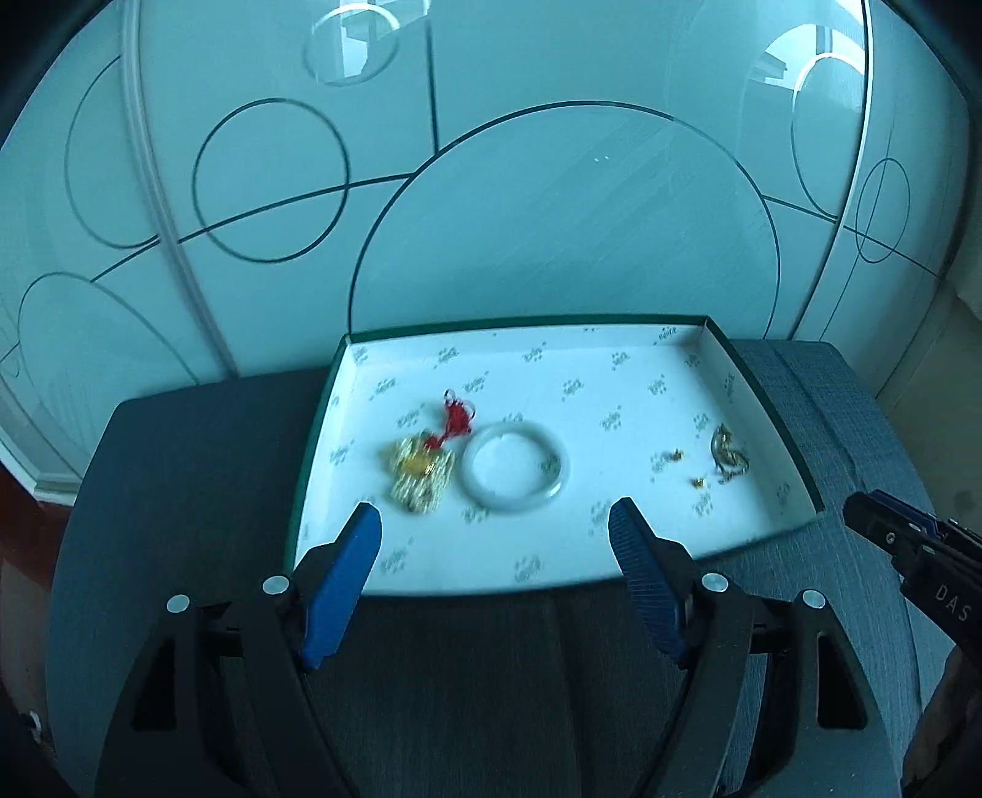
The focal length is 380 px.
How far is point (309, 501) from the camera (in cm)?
20.3
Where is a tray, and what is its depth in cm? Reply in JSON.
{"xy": [629, 391], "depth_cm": 29.0}
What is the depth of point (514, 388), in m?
0.29
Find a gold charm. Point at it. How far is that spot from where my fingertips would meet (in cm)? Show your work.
Where the fingertips would meet: pixel (495, 508), depth: about 13.1 cm
Gold charm: pixel (421, 469), depth: about 23.0 cm
Ahead = object depth - fingertip depth = 23.0 - 13.1 = 9.9 cm
Right of the fingertips: about -4.6 cm
Down from the fingertips: about 0.2 cm
Distance = sqrt(ahead^2 + right^2 + down^2) = sqrt(9.9^2 + (-4.6)^2 + 0.2^2) = 10.9 cm
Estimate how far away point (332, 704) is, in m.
0.14
